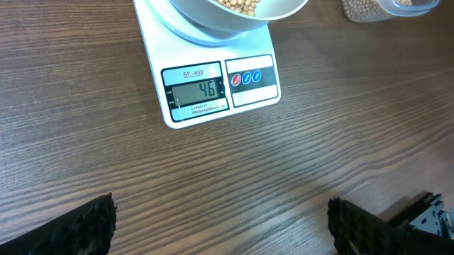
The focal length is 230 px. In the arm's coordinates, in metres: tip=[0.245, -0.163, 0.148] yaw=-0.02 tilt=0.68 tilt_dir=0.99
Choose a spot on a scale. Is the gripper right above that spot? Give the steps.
Scale: pixel (215, 68)
Spot straight below the gripper: (165, 174)
Error right in the image ≈ 0.045 m
Error up in the image ≈ 0.116 m
Image right, in the arm's axes = (cos(yaw), sin(yaw)) = (cos(-0.02), sin(-0.02)) = (1.000, -0.020)
Image up, in the arm's axes = (-sin(yaw), cos(yaw)) = (0.020, 1.000)
Move = error right * image right + error up * image up = 0.045 * (1.000, -0.020) + 0.116 * (0.020, 1.000) = (0.047, 0.115) m
Goal = tip + move = (0.245, -0.163) + (0.047, 0.115) = (0.292, -0.048) m
Distance to move = sqrt(0.047^2 + 0.115^2) = 0.124 m
Lined up (within 0.02 m)? 0.124 >= 0.02, so no
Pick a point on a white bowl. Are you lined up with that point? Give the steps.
White bowl: pixel (203, 10)
Spot straight below the gripper: (165, 174)
Error right in the image ≈ 0.010 m
Error up in the image ≈ 0.136 m
Image right, in the arm's axes = (cos(yaw), sin(yaw)) = (cos(-0.02), sin(-0.02)) = (1.000, -0.020)
Image up, in the arm's axes = (-sin(yaw), cos(yaw)) = (0.020, 1.000)
Move = error right * image right + error up * image up = 0.010 * (1.000, -0.020) + 0.136 * (0.020, 1.000) = (0.013, 0.136) m
Goal = tip + move = (0.245, -0.163) + (0.013, 0.136) = (0.258, -0.027) m
Distance to move = sqrt(0.013^2 + 0.136^2) = 0.137 m
Lined up (within 0.02 m)? 0.137 >= 0.02, so no
